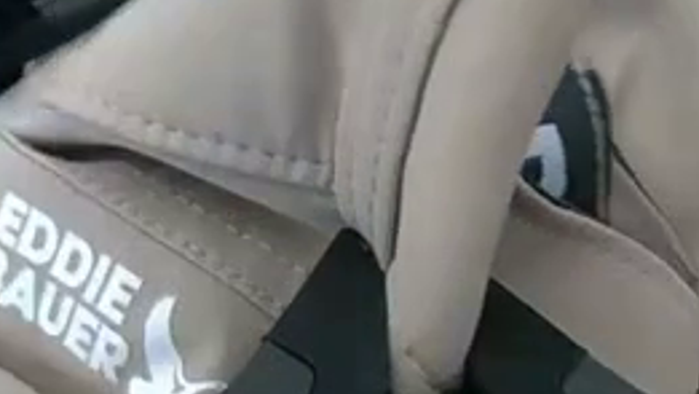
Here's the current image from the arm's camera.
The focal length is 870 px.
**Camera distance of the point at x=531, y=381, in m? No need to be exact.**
0.07 metres.

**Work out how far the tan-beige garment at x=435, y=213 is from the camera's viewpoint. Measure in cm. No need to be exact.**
9 centimetres.

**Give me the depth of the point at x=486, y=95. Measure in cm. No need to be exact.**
9 centimetres.

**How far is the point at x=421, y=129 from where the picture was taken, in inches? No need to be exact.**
3 inches.

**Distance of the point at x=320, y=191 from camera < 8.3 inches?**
Yes.

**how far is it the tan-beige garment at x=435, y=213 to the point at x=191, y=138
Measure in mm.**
38 millimetres.

